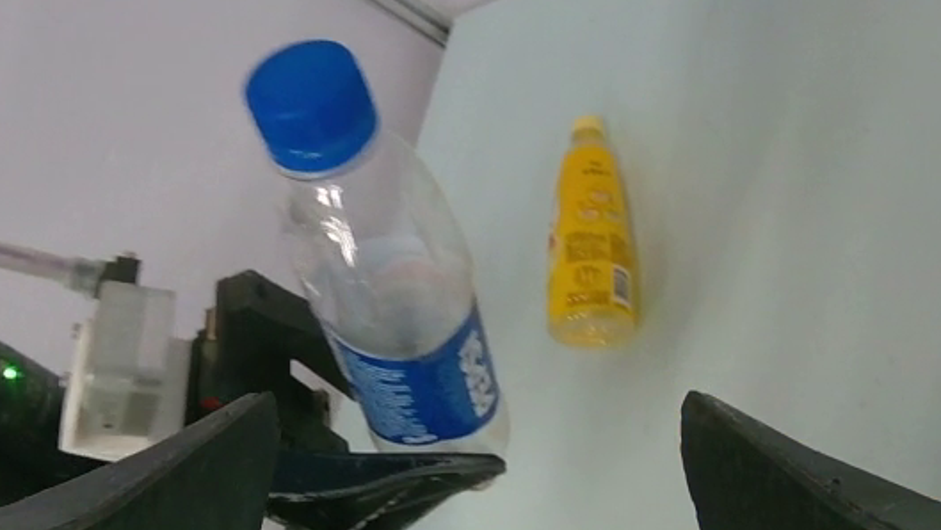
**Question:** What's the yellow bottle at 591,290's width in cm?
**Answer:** About 6.3cm.

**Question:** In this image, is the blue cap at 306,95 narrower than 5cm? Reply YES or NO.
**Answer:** YES.

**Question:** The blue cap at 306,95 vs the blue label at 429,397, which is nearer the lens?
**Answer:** The blue cap.

